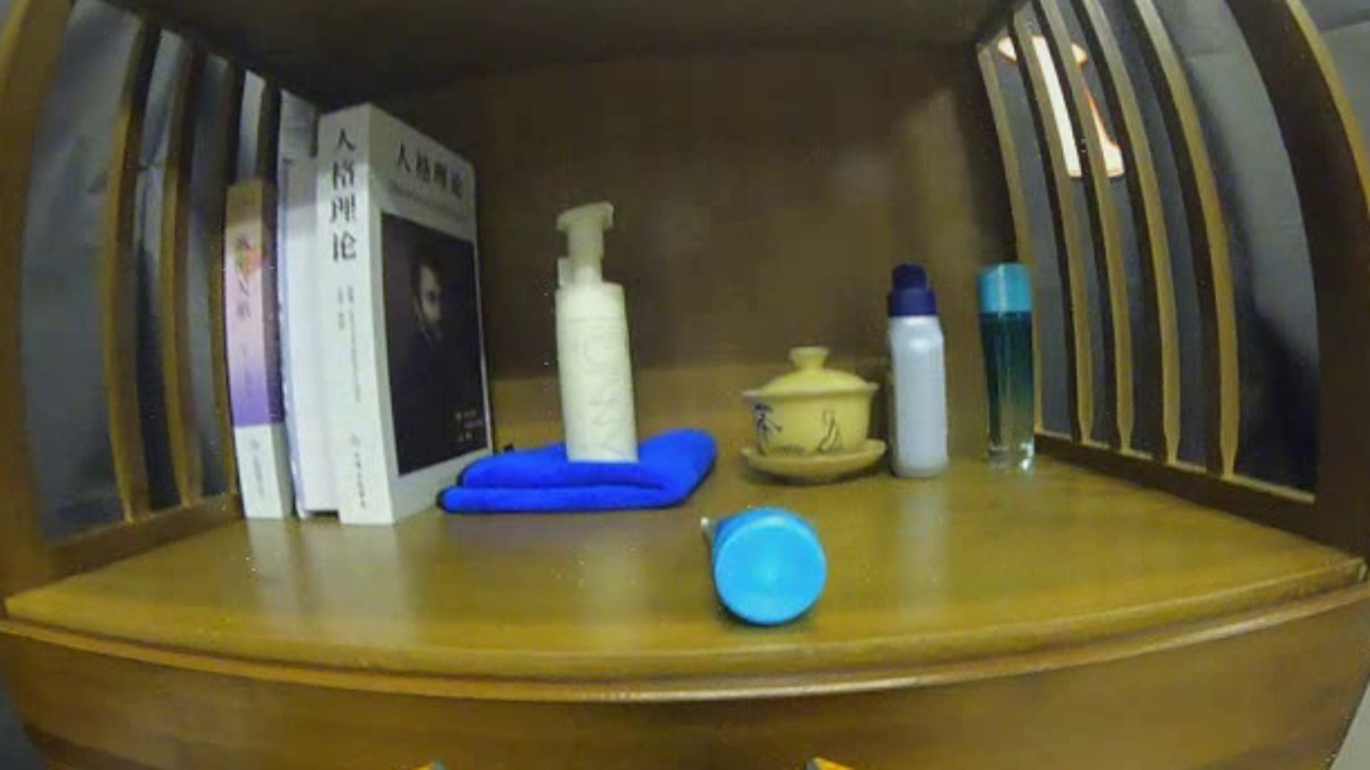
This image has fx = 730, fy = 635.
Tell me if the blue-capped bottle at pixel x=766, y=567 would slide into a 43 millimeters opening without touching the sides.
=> Yes.
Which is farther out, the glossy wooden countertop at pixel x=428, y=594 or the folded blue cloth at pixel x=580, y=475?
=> The folded blue cloth.
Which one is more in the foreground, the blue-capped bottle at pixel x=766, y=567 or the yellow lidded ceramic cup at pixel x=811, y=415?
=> The blue-capped bottle.
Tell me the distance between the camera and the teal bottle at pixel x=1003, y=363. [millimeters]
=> 412 millimeters.
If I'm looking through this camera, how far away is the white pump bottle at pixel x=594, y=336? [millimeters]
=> 432 millimeters.
